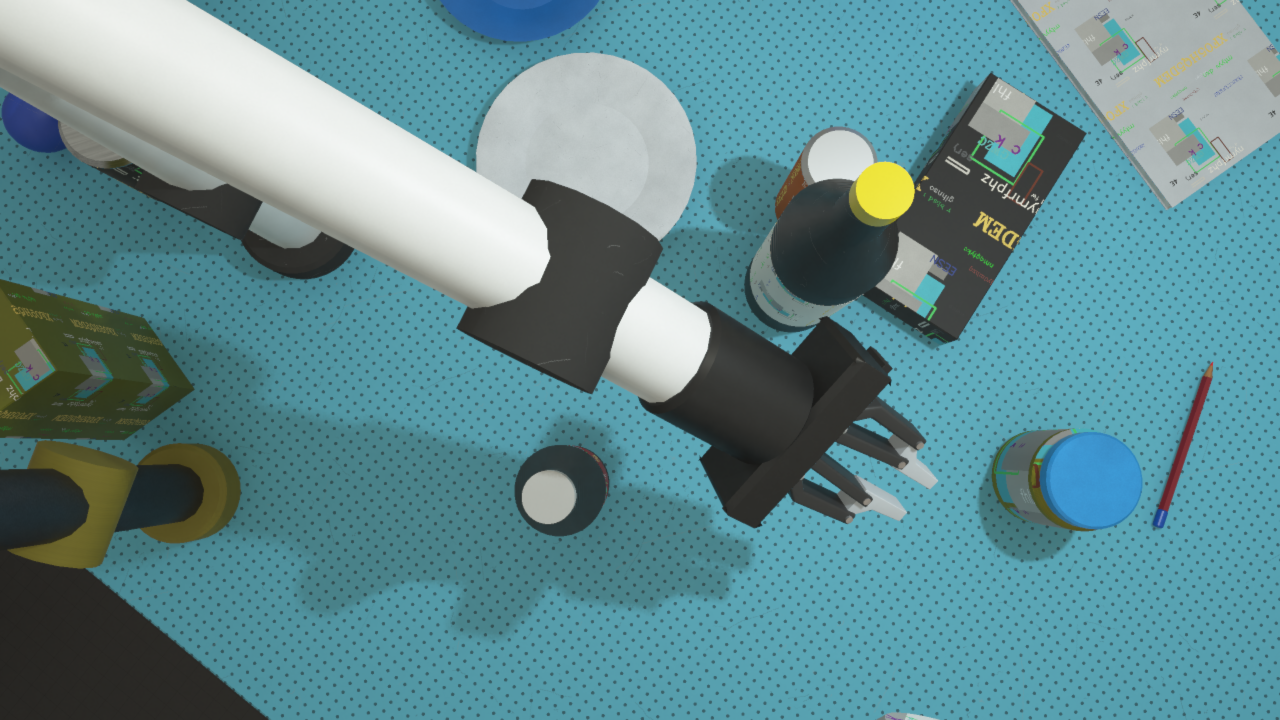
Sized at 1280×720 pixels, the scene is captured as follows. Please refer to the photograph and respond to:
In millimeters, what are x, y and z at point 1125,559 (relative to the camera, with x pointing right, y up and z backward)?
(386, -159, -794)

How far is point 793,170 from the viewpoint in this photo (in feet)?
2.37

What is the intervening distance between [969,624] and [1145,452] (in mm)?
199

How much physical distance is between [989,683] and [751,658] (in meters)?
0.19

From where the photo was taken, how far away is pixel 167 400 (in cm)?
77.9

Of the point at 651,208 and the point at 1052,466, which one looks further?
the point at 651,208

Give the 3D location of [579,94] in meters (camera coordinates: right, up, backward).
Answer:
(-0.049, 0.217, -0.817)

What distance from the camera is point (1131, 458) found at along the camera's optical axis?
0.70 metres

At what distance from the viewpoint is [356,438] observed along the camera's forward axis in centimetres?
79.7

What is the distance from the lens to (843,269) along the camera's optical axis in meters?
0.59

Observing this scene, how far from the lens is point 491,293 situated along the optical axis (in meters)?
0.42

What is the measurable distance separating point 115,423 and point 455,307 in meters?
0.27

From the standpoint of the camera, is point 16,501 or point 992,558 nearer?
point 16,501

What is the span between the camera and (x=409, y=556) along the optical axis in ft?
2.59

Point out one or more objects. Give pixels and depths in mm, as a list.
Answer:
- bottle (561, 489): 566 mm
- pencil (1183, 448): 795 mm

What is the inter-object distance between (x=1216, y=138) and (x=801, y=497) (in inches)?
20.88

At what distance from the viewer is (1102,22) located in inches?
32.44
